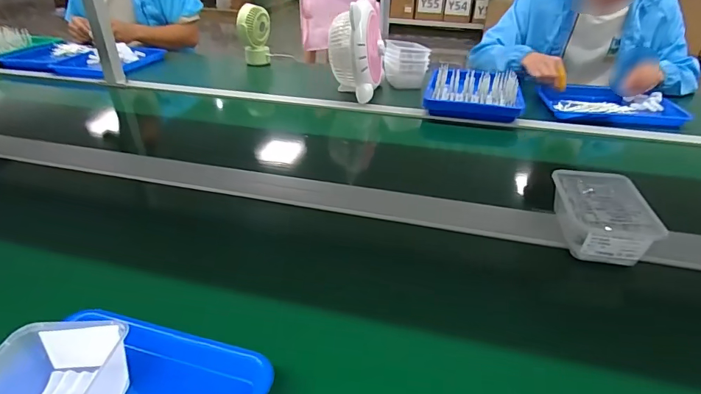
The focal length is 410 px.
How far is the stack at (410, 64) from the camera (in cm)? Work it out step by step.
Edge pixels: (407, 41), (407, 89)
Physical size ≈ 15.1 cm
Apparent size = 89 - 41 = 48 px
Distance from the camera = focal length × physical size / apparent size = 410 × 15.1 / 48 = 129.0 cm
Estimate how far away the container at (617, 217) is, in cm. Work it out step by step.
Edge pixels: (560, 227), (667, 228)
Physical size ≈ 16.1 cm
Apparent size = √((667 - 560)² + (228 - 227)²) = 107 px
Distance from the camera = focal length × physical size / apparent size = 410 × 16.1 / 107 = 61.7 cm
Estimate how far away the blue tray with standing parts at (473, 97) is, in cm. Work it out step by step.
Edge pixels: (422, 94), (525, 105)
Physical size ≈ 27.4 cm
Apparent size = √((525 - 422)² + (105 - 94)²) = 104 px
Distance from the camera = focal length × physical size / apparent size = 410 × 27.4 / 104 = 108.0 cm
